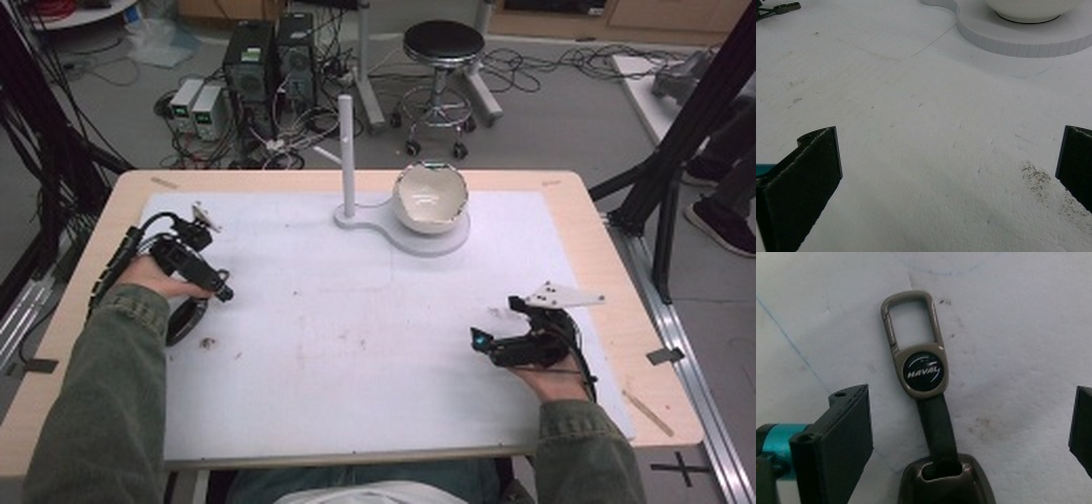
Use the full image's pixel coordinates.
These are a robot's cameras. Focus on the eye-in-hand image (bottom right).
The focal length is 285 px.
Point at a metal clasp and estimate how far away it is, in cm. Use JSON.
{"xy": [908, 323], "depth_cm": 11.8}
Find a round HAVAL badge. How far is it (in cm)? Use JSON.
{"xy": [923, 372], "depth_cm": 11.1}
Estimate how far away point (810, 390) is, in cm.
11.5
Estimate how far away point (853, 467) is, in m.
0.083
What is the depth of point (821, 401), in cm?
11.6
